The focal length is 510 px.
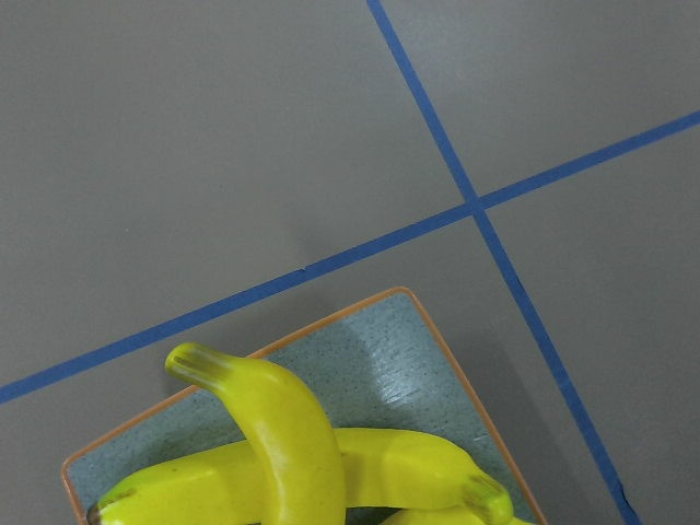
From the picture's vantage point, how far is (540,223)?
0.374 metres

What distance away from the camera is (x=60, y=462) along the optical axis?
0.319 metres

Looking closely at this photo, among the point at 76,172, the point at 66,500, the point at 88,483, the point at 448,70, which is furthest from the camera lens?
the point at 448,70

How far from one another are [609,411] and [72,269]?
380mm

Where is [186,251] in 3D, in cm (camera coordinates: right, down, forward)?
(-11.4, -0.9, 35.4)

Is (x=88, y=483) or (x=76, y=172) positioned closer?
(x=88, y=483)

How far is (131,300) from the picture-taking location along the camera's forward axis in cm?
34.4

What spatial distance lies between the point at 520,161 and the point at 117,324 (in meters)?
0.311

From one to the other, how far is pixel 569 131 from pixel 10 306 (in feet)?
1.382

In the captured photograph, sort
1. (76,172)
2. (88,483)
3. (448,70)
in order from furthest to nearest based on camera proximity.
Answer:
(448,70), (76,172), (88,483)

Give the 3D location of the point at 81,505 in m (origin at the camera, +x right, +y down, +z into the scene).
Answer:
(-0.135, 0.121, 0.254)

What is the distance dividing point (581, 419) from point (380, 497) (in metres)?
0.169

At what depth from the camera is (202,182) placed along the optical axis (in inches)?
14.39

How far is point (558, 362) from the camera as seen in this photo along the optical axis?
35.2 centimetres

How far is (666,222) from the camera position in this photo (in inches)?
14.98

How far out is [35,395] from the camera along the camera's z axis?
12.87 inches

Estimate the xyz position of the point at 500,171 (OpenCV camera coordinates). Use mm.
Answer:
(113, -70, 381)

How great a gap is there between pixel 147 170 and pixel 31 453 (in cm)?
20.1

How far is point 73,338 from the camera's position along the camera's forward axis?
1.103 ft

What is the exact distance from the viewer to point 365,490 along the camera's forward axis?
0.257 m

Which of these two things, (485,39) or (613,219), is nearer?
(613,219)

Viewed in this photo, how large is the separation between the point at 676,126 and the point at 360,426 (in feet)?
1.119

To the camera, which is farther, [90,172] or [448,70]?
[448,70]
